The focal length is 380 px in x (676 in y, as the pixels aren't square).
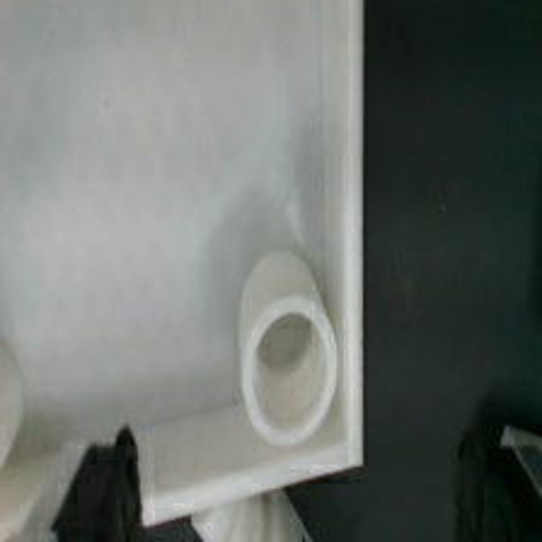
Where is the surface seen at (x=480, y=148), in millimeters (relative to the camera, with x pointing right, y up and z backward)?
(83, 27, -155)

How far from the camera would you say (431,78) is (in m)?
0.15

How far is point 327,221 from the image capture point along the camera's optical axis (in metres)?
0.15

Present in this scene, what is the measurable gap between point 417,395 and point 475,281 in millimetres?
38

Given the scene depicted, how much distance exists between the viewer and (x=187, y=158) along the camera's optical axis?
0.14 m

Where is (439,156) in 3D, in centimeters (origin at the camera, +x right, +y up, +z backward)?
(6.6, 2.5, -15.3)

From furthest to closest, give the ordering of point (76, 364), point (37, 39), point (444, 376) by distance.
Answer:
point (444, 376), point (76, 364), point (37, 39)

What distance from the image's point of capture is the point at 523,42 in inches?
5.86

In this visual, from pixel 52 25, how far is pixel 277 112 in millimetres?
75

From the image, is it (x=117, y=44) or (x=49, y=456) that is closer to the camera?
(x=117, y=44)

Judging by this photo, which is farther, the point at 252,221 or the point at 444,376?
the point at 444,376

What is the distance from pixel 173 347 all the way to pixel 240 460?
0.04 meters

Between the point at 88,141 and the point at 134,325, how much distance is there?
0.04 meters

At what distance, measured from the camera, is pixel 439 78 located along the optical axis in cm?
14.7

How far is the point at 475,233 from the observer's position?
0.16m

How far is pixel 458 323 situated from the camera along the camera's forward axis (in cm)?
17.1

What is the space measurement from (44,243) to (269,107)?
8.4 centimetres

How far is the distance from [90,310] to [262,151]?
2.85 inches

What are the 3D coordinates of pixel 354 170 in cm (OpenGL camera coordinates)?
(2.8, 1.9, -13.5)

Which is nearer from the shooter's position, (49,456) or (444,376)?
(49,456)

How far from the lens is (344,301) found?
0.14m

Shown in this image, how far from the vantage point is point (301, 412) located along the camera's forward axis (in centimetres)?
13.9

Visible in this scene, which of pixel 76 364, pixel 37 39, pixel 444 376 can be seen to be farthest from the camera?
pixel 444 376
